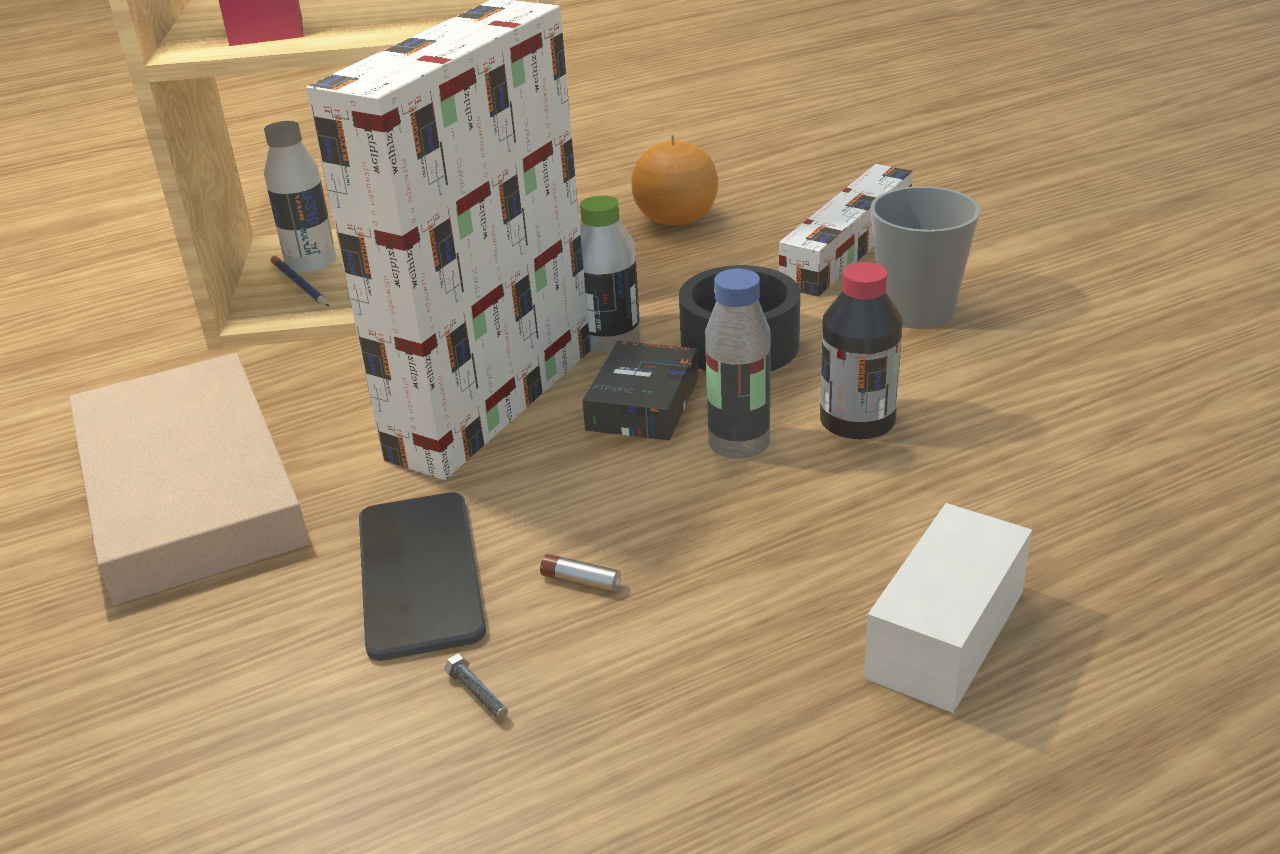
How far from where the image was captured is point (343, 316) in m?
1.08

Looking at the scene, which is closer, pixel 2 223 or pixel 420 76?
pixel 420 76

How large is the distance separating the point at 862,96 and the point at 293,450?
85.6 centimetres

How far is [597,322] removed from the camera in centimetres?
101.6

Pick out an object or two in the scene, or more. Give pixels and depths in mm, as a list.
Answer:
- cup (924, 253): 986 mm

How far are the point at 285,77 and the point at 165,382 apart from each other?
32.53 inches

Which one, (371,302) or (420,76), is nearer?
(420,76)

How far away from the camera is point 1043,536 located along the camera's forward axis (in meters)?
0.81

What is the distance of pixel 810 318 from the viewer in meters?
1.06

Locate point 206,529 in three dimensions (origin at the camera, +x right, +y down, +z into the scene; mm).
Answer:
(-276, 65, 806)

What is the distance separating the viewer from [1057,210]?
120.4cm

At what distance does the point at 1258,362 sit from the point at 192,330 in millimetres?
870

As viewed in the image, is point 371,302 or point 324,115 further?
point 371,302

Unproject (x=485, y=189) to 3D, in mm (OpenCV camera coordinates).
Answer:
(-104, -160, 854)

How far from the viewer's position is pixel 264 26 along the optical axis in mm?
963

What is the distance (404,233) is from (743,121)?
738 mm

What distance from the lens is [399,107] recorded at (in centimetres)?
75.8

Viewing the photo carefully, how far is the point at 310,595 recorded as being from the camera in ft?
2.63
